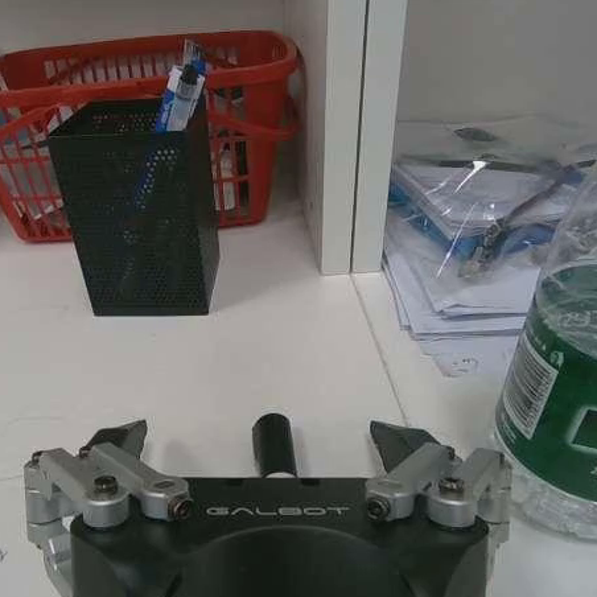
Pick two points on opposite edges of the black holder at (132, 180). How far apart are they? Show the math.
Real span ≈ 12.8 cm
Edge pixels: (124, 100), (148, 314)
Apparent span = √((148 - 124)² + (314 - 100)²) = 215 px
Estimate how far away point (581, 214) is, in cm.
13.8
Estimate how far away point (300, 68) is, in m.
0.364
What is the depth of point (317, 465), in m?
0.217
